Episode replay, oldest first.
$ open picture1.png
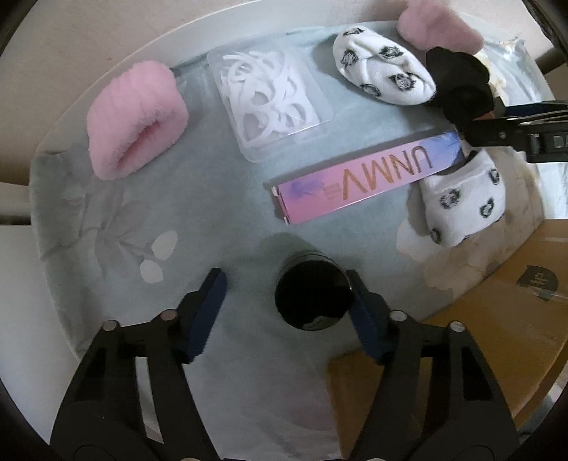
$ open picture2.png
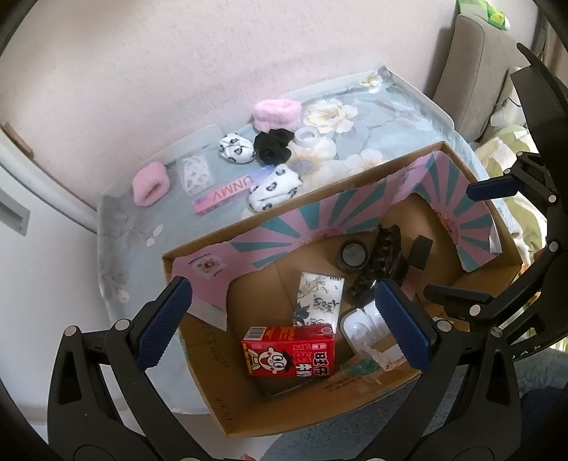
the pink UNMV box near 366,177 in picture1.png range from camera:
106 millimetres
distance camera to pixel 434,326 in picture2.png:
61 millimetres
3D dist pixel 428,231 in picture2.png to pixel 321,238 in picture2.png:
178 millimetres
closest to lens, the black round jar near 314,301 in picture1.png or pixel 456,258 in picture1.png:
The black round jar near 314,301 in picture1.png
